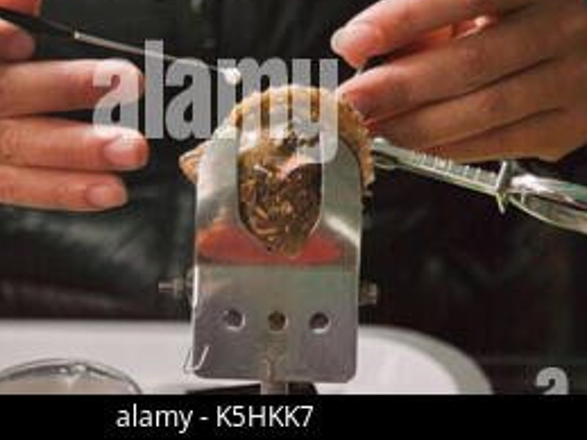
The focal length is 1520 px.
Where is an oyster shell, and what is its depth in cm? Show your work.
Location: (284, 162)
Edge pixels: (257, 237), (313, 89)
Size in the image = sqrt((313 - 257)**2 + (237 - 89)**2) = 158 px
Actual size ~ 4.9 cm
Distance from the camera = focal length * actual size / size in the image = 1520 * 4.9 / 158 = 47.1 cm
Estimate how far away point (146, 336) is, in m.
0.606
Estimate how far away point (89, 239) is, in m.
0.607
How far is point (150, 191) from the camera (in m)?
0.596
